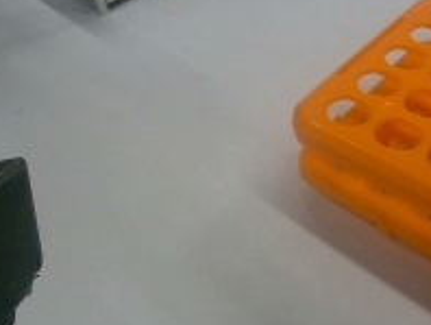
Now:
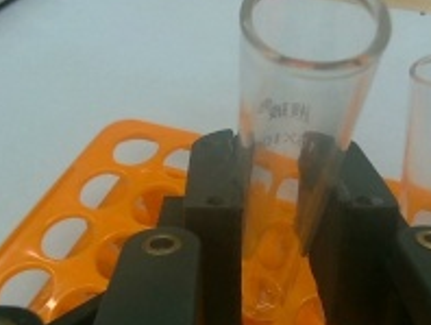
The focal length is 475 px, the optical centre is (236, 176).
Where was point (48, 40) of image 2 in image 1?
out of view
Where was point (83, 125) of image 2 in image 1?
[363, 13]
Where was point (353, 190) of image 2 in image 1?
on the gripper
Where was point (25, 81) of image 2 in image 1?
out of view
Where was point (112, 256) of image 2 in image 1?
out of view
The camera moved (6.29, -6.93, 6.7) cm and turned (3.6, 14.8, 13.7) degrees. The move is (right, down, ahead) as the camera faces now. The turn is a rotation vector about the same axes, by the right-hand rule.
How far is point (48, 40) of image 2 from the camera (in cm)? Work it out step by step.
Match in image 1: out of view, so can't triangulate
Depth by eye ~ 33.9 cm
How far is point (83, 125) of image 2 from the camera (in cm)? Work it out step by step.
Match in image 1: (363, 13)
Lens distortion: small
Corrected for the turn = (363, 13) rotated by (-3.6, -14.8, -13.7) degrees = (201, 39)
Parallax in x = 201 - 83 = 118 px
Pixels from centre = 201 - 236 = -35 px
Depth = (focal length * move right - pixels from centre * move ahead) / parallax = (475 * 6.29 - (-35) * 6.7) / 118 = (2987.75 - (-234.5)) / 118 = 3222.25 / 118 = 27.3 cm
